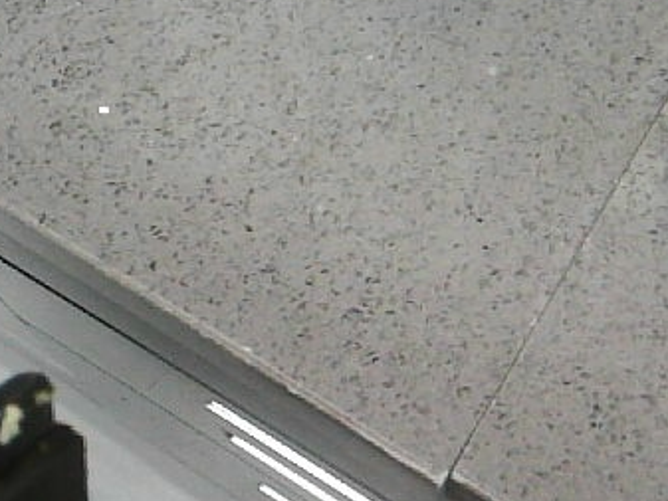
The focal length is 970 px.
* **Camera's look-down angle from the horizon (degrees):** 66
